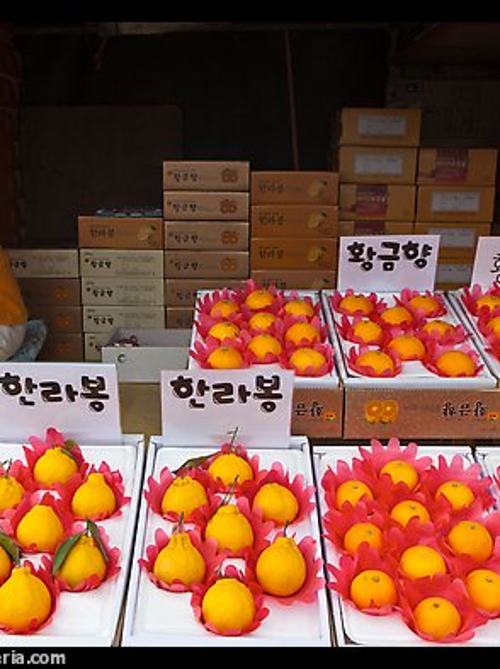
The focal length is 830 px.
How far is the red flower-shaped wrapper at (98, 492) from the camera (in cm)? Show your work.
Endpoints: (71, 514), (121, 475)
Real span: about 13.8 cm
Apparent span = sqrt((121 - 71)^2 + (514 - 475)^2) = 63 px
Distance = focal length * real span / apparent span = 830 * 13.8 / 63 = 181.8 cm
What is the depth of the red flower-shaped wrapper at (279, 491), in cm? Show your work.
Endpoints: (256, 474), (304, 517)
Real span: about 13.8 cm
Apparent span = sqrt((304 - 256)^2 + (517 - 474)^2) = 64 px
Distance = focal length * real span / apparent span = 830 * 13.8 / 64 = 179.0 cm
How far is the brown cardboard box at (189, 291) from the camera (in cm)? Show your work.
Endpoints: (164, 283), (234, 283)
Real span: about 38.0 cm
Apparent span = 234 - 164 = 70 px
Distance = focal length * real span / apparent span = 830 * 38.0 / 70 = 450.6 cm
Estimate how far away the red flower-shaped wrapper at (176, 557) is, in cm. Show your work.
Endpoints: (157, 531), (206, 581)
Real span: about 13.1 cm
Apparent span = sqrt((206 - 157)^2 + (581 - 531)^2) = 70 px
Distance = focal length * real span / apparent span = 830 * 13.1 / 70 = 155.3 cm
